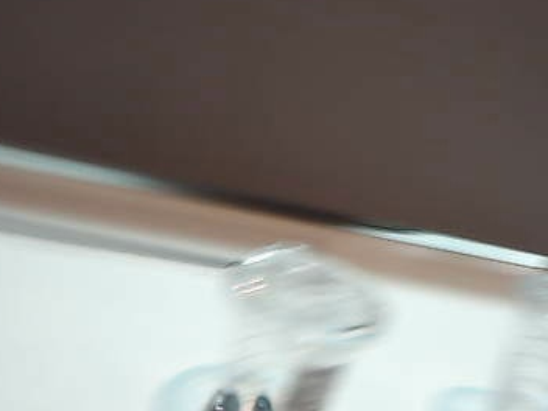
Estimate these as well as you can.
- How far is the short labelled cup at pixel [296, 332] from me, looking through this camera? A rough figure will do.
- 39 centimeters
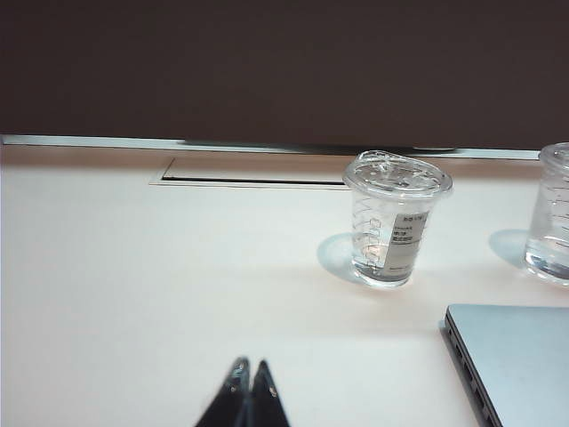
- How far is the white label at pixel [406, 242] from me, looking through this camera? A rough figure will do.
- 38 centimeters
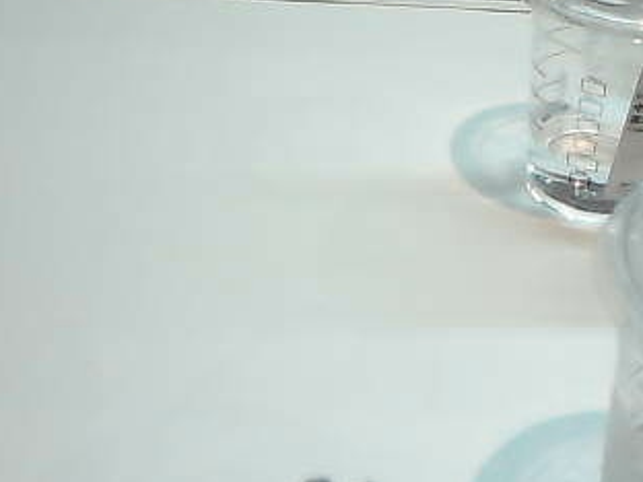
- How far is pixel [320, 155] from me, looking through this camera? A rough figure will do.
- 45 centimeters
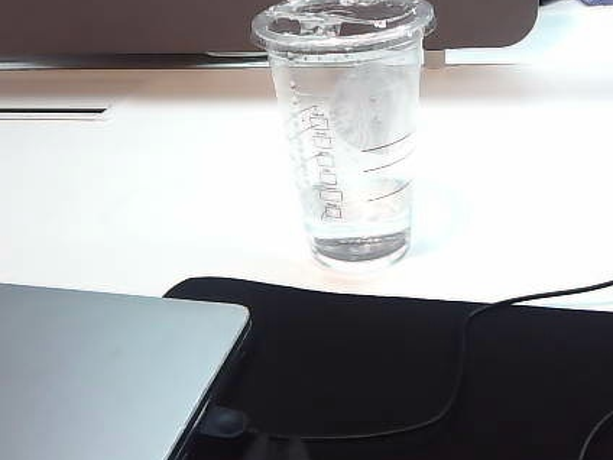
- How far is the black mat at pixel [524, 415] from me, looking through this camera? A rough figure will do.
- 27 centimeters
